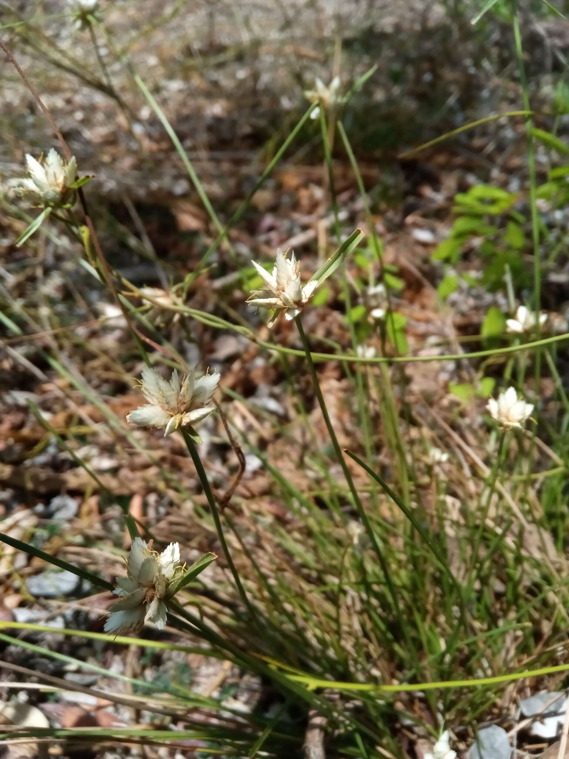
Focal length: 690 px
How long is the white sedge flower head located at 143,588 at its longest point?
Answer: 2.0 centimeters
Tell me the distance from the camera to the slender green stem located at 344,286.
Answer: 22.7 centimeters
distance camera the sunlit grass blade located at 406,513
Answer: 15.7 centimeters
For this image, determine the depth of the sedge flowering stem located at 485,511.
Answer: 18.6 centimeters
